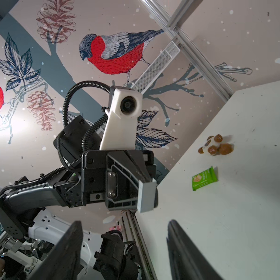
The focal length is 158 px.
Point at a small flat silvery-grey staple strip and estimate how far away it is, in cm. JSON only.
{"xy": [147, 195], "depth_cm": 12.5}
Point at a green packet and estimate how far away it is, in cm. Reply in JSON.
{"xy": [204, 179], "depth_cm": 48.9}
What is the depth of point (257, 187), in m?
0.36
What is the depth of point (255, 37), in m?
0.52
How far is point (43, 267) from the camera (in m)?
0.06
